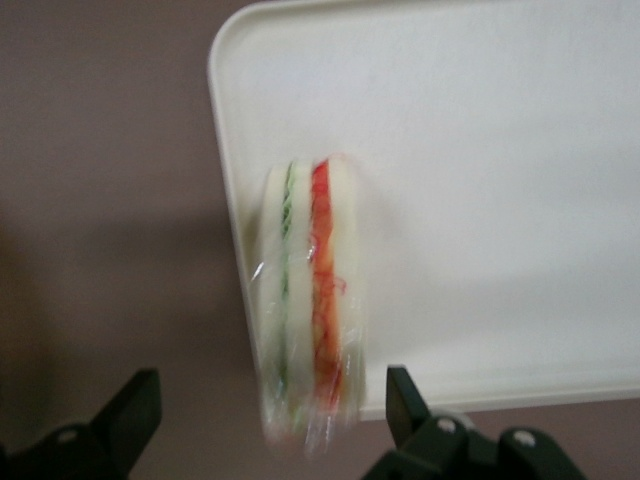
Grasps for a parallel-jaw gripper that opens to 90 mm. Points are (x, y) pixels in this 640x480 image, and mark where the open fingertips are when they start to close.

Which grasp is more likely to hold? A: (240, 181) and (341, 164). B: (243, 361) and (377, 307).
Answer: B

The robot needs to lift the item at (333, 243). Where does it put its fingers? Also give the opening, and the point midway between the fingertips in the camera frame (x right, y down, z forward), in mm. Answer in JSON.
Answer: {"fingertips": [[243, 293], [370, 285]], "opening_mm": 69, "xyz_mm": [-9, 24, 211]}

